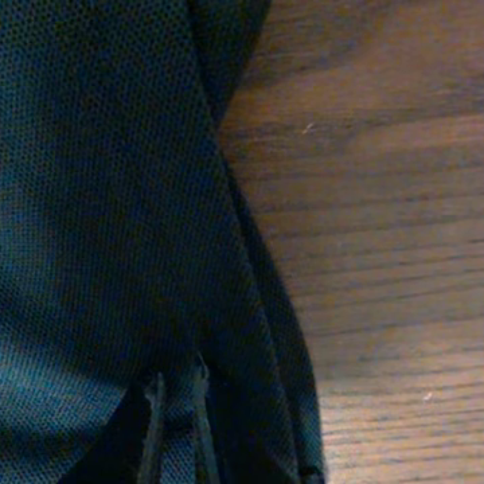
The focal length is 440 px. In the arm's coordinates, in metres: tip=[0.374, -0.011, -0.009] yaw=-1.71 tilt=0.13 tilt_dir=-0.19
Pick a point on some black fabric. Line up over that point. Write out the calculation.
Black fabric: pixel (12, 261)
Spot straight below the gripper: (179, 400)
Error right in the picture: about -0.034 m
Error up in the picture: about 0.031 m
Picture right, in the arm's axes = (cos(yaw), sin(yaw)) = (cos(-1.71), sin(-1.71)) = (-0.139, -0.990)
Picture up, in the arm's axes = (-sin(yaw), cos(yaw)) = (0.990, -0.139)
Move = error right * picture right + error up * picture up = -0.034 * (-0.139, -0.990) + 0.031 * (0.990, -0.139) = (0.035, 0.029) m
Goal = tip + move = (0.374, -0.011) + (0.035, 0.029) = (0.409, 0.018) m
Length of the move = sqrt(0.035^2 + 0.029^2) = 0.045 m
Lined up already (within 0.02 m)? 0.045 >= 0.02, so no
